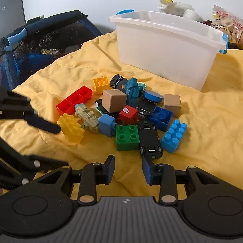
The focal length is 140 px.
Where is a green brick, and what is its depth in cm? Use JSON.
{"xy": [127, 137], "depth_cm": 18.3}
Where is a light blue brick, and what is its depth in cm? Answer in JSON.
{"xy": [174, 135], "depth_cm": 18.9}
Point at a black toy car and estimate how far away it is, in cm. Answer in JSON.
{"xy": [150, 142], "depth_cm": 18.3}
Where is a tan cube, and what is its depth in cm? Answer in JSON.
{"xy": [114, 100], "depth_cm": 20.4}
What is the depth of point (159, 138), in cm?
20.4
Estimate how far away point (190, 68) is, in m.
0.250
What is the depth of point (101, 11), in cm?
74.8
